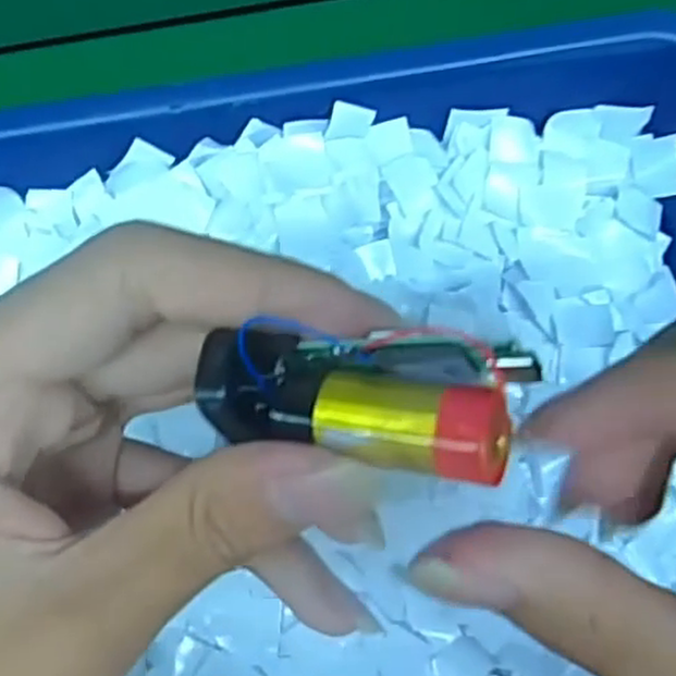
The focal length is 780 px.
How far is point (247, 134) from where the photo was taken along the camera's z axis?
0.255 metres

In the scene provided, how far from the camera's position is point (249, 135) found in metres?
0.255

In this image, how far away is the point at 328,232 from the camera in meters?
0.254

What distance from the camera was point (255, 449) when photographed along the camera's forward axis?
0.427 ft

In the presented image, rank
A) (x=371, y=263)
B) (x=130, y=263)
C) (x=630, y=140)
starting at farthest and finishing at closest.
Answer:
1. (x=630, y=140)
2. (x=371, y=263)
3. (x=130, y=263)

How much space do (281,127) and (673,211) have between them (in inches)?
5.44

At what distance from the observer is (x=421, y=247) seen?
0.851 ft

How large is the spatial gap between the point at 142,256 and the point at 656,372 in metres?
0.082

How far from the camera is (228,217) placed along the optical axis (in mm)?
255

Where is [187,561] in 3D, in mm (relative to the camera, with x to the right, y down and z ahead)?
(-25, 37, 130)

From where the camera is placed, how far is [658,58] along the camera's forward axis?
0.843 ft

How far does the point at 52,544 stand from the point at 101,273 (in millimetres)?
49

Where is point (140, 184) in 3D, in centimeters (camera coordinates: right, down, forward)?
(-6.6, -5.1, 25.7)

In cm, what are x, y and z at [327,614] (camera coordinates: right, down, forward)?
(-0.3, 5.3, 15.3)

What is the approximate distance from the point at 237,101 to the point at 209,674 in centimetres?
18.5

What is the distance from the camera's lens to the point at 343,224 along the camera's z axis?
10.00 inches

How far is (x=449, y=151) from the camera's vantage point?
270mm

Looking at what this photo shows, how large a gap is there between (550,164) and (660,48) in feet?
0.157

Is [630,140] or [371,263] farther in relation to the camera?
[630,140]

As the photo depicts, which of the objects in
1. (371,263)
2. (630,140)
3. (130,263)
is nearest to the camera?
(130,263)

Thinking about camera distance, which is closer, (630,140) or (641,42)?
(641,42)

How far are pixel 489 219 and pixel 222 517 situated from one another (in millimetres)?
168

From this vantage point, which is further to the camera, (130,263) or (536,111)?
(536,111)
